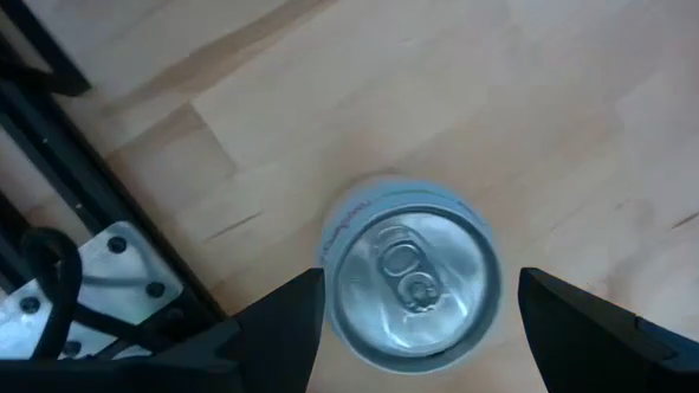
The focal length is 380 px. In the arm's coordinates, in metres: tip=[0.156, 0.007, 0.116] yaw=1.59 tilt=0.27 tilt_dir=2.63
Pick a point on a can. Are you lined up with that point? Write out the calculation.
Can: pixel (408, 261)
Going straight down, the gripper lands at: (392, 251)
Offset right in the image ≈ 0.007 m
Offset up in the image ≈ -0.004 m
Image right, in the arm's axes = (cos(yaw), sin(yaw)) = (cos(1.59), sin(1.59)) = (-0.019, 1.000)
Image up, in the arm's axes = (-sin(yaw), cos(yaw)) = (-1.000, -0.019)
Move = offset right × image right + offset up × image up = 0.007 × (-0.019, 1.000) + (-0.004) × (-1.000, -0.019) = (0.004, 0.007) m
Goal = tip + move = (0.156, 0.007) + (0.004, 0.007) = (0.160, 0.014) m
Length of the move = √(0.004² + 0.007²) = 0.008 m
Lined up (within 0.02 m)? 0.008 < 0.02, so yes
